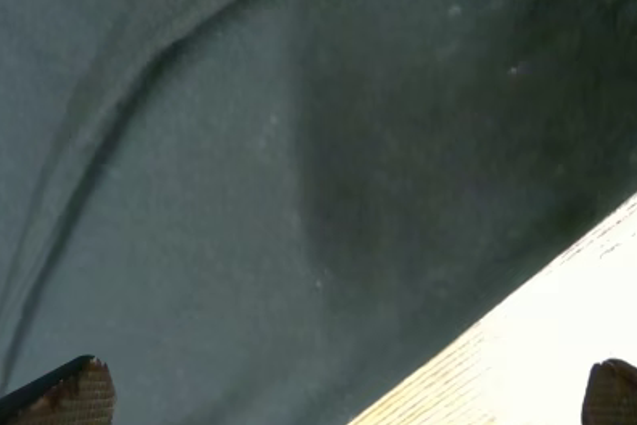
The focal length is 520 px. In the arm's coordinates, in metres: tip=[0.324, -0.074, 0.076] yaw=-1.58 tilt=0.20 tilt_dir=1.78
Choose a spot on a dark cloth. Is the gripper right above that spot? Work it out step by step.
Dark cloth: at (235, 131)
Going straight down, the gripper lands at: (398, 188)
Offset right in the image ≈ -0.055 m
Offset up in the image ≈ 0.015 m
Image right, in the arm's axes = (cos(yaw), sin(yaw)) = (cos(-1.58), sin(-1.58)) = (-0.009, -1.000)
Image up, in the arm's axes = (-sin(yaw), cos(yaw)) = (1.000, -0.009)
Move = offset right × image right + offset up × image up = -0.055 × (-0.009, -1.000) + 0.015 × (1.000, -0.009) = (0.015, 0.055) m
Target = tip + move = (0.324, -0.074) + (0.015, 0.055) = (0.339, -0.019) m
Distance to move = √(0.015² + 0.055²) = 0.057 m
Lined up (within 0.02 m)? 0.057 ≥ 0.02, so no
